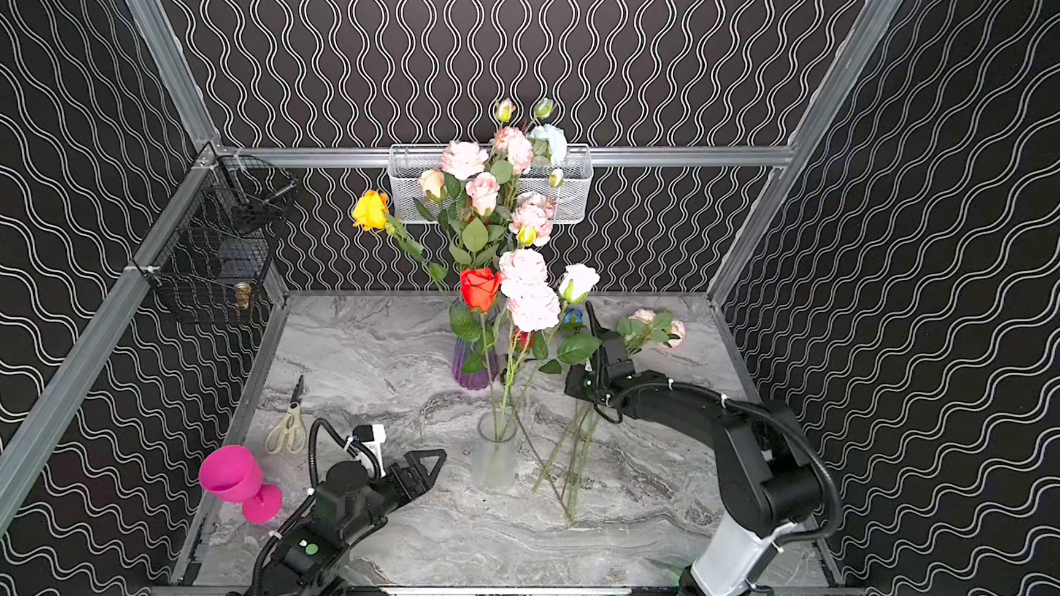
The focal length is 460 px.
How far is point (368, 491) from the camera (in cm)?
62.3
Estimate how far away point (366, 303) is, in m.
1.206
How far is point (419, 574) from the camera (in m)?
0.804
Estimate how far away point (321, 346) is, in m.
1.121
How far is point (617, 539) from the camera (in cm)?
84.1
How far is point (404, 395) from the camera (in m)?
1.033
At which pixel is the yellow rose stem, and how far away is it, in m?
(370, 207), 0.777 m
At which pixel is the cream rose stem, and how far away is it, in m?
(432, 181), 0.809 m
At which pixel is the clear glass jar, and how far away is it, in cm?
(495, 446), 81.5 cm
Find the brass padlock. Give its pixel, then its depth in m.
(242, 289), 0.824 m
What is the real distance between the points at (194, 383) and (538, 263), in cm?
72.2
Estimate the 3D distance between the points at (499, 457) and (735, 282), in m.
0.818
